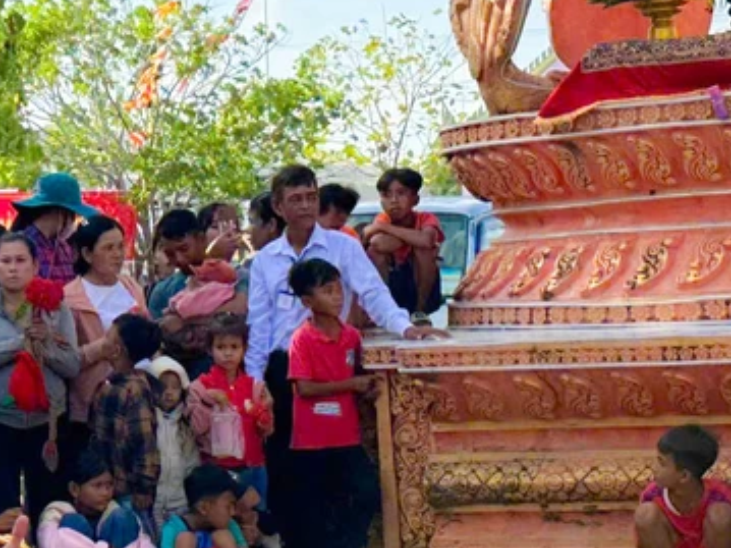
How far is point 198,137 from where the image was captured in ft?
104

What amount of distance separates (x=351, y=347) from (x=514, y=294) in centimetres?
126

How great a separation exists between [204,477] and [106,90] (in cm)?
2432

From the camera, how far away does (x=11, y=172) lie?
94.1ft

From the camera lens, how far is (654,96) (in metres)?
10.4

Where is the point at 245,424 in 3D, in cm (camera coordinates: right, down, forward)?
(-45, 56, 924)

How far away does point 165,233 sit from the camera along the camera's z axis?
10.7 meters

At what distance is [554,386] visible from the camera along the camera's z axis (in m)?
9.59

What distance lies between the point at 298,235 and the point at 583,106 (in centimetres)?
152

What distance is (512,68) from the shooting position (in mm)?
11197

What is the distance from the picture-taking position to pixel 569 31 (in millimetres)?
12594

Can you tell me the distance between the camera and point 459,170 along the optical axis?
11084 mm

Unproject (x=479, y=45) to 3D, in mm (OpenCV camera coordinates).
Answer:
(502, -1013, 11151)

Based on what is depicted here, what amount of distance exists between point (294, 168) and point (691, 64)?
1.79m

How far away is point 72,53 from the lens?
32634 mm

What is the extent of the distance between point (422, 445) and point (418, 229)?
1.63 metres

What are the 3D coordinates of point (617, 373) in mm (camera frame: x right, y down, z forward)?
(941, 375, 9462)

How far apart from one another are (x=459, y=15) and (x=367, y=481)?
2.45 metres
